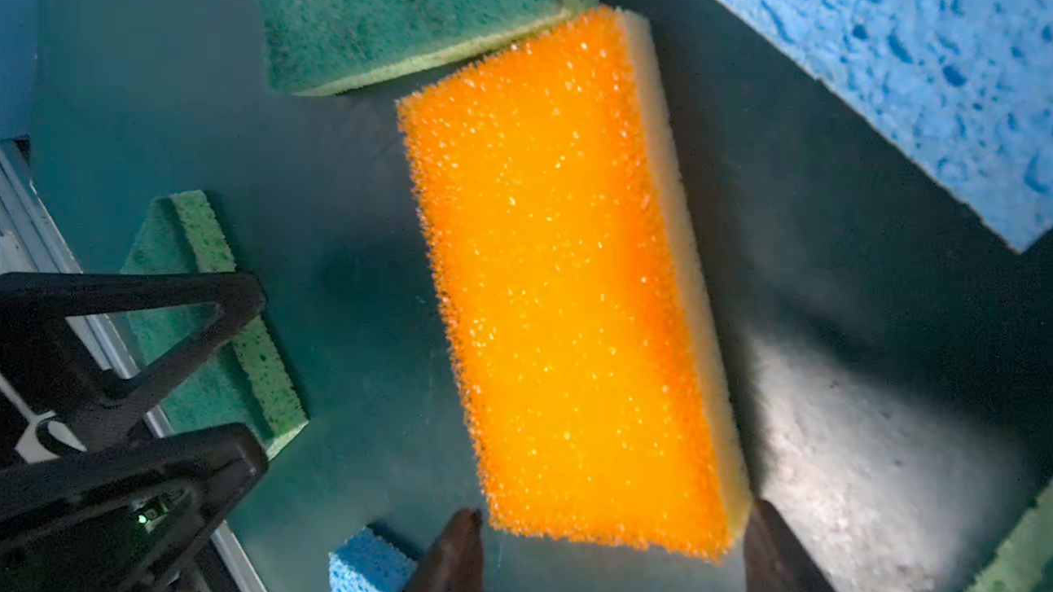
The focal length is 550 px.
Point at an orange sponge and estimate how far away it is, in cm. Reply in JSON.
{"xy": [541, 144], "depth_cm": 12.1}
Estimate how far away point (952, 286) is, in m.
0.10
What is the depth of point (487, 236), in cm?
13.4
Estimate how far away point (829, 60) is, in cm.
9.8
